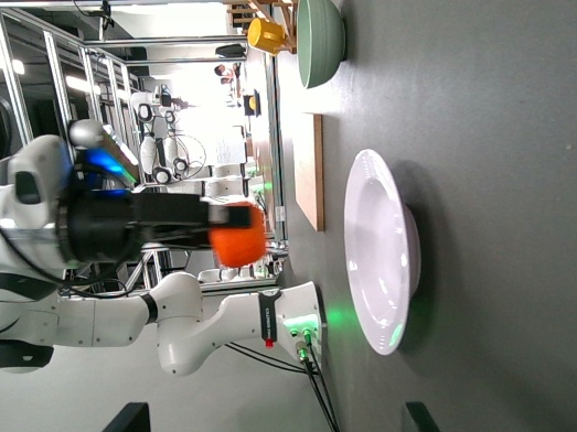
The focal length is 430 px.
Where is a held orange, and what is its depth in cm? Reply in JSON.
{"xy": [238, 234], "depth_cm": 37.3}
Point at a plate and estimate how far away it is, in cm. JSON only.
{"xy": [381, 254], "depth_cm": 50.3}
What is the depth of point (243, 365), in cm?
119.4
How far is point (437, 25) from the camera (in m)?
0.34
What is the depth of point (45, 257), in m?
0.37
